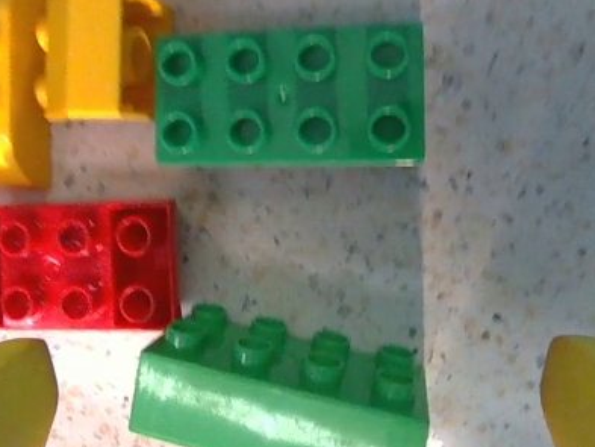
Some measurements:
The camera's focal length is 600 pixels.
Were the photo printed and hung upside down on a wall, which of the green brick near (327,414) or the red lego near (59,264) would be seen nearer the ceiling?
the green brick
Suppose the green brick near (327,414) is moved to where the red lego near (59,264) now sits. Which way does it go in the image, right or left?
left
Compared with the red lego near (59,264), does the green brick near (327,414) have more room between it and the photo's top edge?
yes
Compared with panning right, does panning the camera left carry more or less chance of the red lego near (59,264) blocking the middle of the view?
more
